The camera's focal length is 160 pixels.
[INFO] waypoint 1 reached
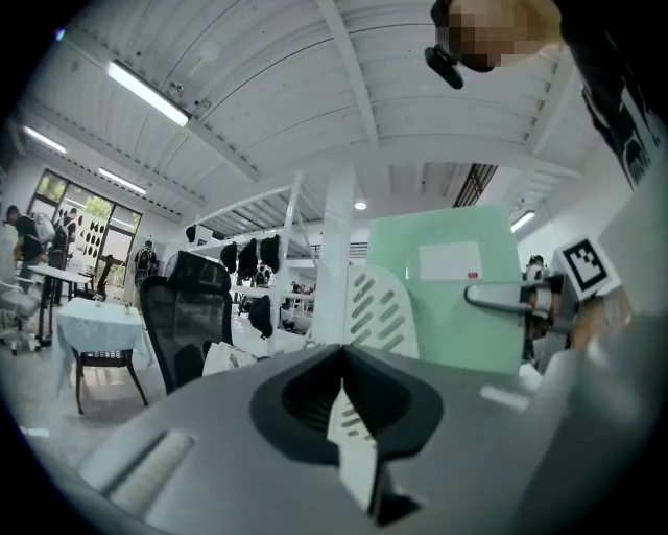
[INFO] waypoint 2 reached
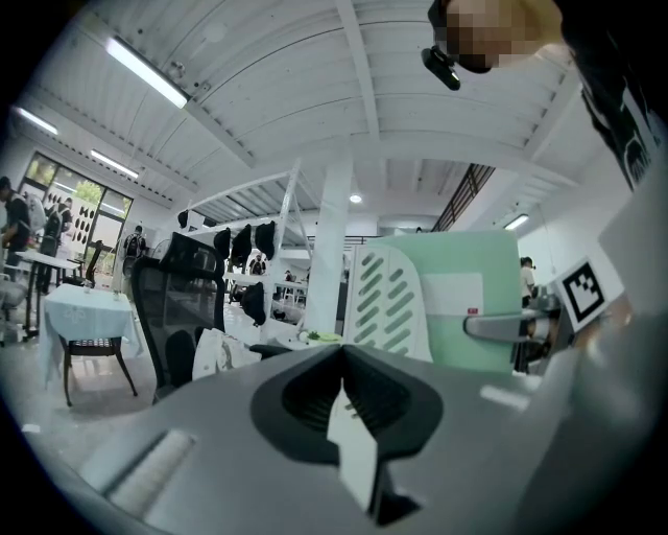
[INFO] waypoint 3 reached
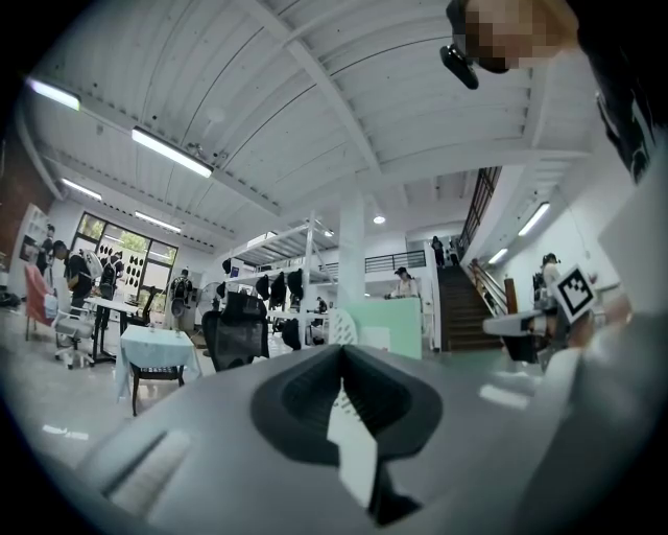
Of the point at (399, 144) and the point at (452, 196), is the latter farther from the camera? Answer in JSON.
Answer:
{"result": true}
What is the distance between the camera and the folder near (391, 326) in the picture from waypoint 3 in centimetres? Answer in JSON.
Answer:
{"result_cm": 33.1}
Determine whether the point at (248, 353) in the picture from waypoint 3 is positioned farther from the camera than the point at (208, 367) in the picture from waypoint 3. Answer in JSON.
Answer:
{"result": false}
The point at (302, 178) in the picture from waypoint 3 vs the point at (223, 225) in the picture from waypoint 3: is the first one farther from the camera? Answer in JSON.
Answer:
{"result": false}
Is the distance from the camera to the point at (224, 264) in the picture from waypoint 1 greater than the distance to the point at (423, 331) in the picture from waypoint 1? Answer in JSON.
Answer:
{"result": true}
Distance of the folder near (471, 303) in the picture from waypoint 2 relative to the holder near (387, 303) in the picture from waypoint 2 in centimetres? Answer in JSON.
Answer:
{"result_cm": 11.2}
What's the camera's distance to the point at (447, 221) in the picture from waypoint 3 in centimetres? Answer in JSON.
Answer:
{"result_cm": 606.2}
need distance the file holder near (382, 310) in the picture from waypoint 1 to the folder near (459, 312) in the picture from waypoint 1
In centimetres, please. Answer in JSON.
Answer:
{"result_cm": 10.3}
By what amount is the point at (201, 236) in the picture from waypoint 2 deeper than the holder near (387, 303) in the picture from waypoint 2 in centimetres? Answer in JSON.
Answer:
{"result_cm": 125.7}
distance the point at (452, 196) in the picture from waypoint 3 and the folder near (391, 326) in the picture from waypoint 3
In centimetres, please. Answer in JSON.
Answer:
{"result_cm": 825.6}
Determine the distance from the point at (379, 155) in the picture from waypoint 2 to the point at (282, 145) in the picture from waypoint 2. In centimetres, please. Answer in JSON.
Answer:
{"result_cm": 138.0}
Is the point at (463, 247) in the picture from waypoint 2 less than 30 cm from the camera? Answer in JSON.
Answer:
{"result": true}
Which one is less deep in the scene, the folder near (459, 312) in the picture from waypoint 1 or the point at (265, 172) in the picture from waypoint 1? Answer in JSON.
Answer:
{"result": "folder near (459, 312) in the picture from waypoint 1"}
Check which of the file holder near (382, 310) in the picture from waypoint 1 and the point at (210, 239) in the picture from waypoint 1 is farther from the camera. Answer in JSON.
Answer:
{"result": "point at (210, 239) in the picture from waypoint 1"}
